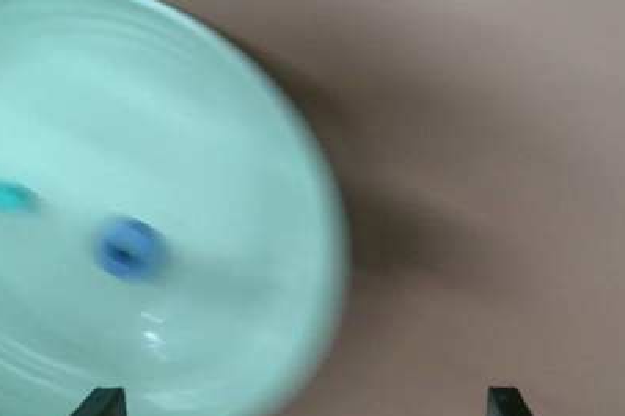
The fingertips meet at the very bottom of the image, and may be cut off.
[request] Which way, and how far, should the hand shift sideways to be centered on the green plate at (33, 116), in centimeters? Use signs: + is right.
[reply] -10.9
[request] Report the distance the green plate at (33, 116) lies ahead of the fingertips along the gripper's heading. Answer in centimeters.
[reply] 7.3
